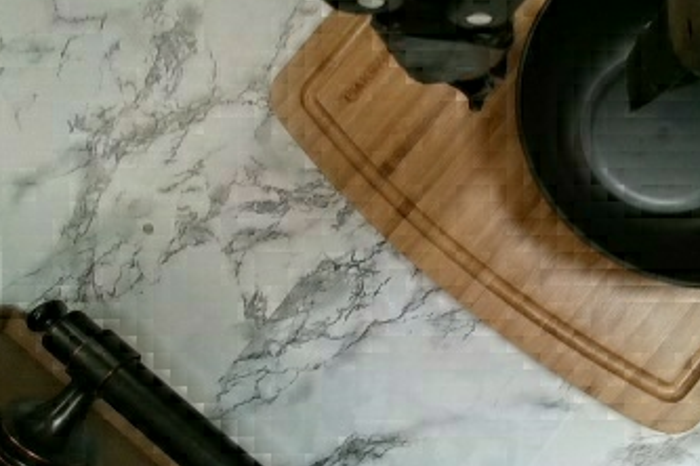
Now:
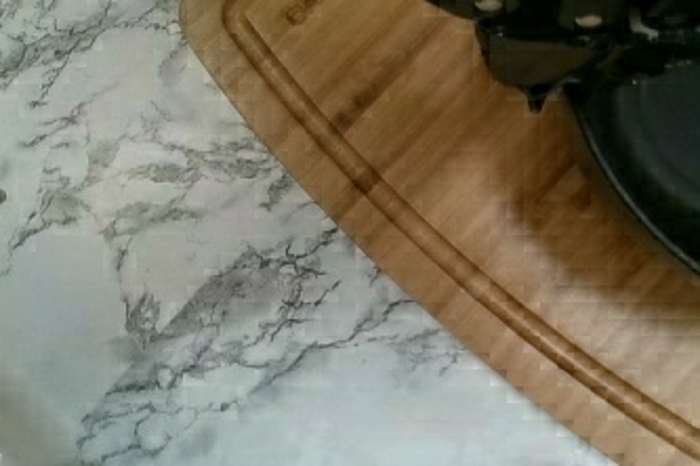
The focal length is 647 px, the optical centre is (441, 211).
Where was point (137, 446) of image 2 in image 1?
[258, 396]
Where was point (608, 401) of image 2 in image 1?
[579, 352]
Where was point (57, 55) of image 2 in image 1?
[180, 126]
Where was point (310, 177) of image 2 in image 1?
[367, 207]
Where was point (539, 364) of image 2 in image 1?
[531, 329]
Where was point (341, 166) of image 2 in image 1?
[388, 199]
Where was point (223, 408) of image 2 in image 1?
[316, 367]
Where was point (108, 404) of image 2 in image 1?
[236, 368]
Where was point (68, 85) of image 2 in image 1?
[190, 147]
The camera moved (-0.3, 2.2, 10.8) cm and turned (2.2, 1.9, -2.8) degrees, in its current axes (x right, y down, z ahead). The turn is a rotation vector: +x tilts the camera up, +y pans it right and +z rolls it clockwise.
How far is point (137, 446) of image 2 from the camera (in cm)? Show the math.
Match in image 1: (258, 396)
Lens distortion: small
Without the rotation = (258, 396) rotated by (-2.2, -1.9, 2.8) degrees = (223, 415)
Shift in x = 223 - 137 = 86 px
Pixels from centre = 223 - 441 = -218 px
Depth = (focal length × move right - pixels from centre × move ahead) / shift = (647 × (-0.3) - (-218) × 10.8) / 86 = (-194.1 - (-2354.4)) / 86 = 2160.3 / 86 = 25.1 cm
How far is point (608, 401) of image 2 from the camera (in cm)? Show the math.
Match in image 1: (579, 352)
Lens distortion: small
Without the rotation = (579, 352) rotated by (-2.2, -1.9, 2.8) degrees = (550, 383)
Shift in x = 550 - 608 = -58 px
Pixels from centre = 550 - 441 = 109 px
Depth = (focal length × move right - pixels from centre × move ahead) / shift = (647 × (-0.3) - 109 × 10.8) / (-58) = (-194.1 - 1177.2) / (-58) = -1371.3 / (-58) = 23.6 cm
